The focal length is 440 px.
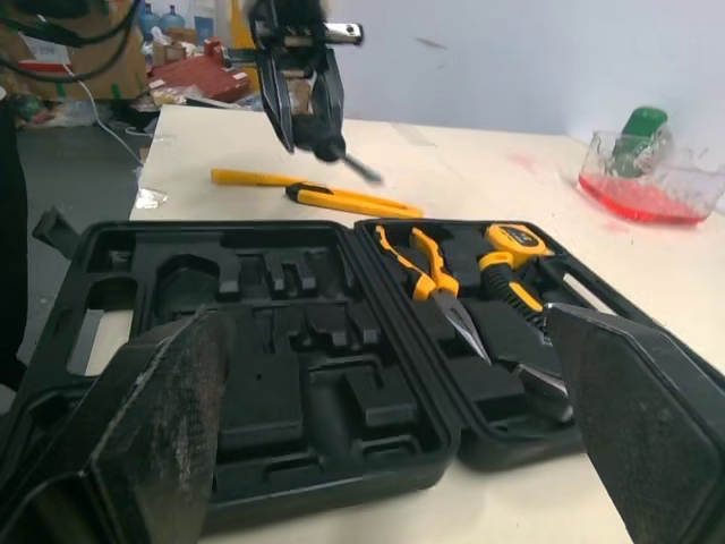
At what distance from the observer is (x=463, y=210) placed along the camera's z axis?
20.03 inches

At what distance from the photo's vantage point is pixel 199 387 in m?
0.077

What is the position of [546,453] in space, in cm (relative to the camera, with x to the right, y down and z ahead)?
(8.8, 8.7, 21.1)

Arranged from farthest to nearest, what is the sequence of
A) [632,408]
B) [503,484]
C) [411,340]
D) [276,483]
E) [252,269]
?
[252,269], [411,340], [503,484], [276,483], [632,408]

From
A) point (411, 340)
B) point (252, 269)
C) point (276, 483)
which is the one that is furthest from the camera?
point (252, 269)

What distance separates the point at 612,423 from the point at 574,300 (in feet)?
0.890

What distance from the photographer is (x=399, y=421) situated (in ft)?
0.724

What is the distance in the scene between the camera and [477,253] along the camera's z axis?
0.363 m

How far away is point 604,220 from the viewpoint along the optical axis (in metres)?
0.551

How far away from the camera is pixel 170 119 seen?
63.1 centimetres

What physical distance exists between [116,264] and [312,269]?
5.36 inches

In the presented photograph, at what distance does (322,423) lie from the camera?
221mm

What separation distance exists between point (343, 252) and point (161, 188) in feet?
0.746

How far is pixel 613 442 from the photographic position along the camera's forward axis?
74 millimetres

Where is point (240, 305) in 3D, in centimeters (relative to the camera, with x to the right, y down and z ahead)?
(-7.9, 2.2, 28.9)

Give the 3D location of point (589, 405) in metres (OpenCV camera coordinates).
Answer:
(0.042, 0.025, 0.082)

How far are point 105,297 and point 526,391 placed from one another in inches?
9.98

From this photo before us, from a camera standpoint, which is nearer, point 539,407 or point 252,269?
point 539,407

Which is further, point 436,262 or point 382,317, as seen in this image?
point 436,262

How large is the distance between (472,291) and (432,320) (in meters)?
0.060

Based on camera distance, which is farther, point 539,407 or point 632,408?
point 539,407

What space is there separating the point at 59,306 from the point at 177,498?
0.221 metres

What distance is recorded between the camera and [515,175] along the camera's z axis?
2.112 feet
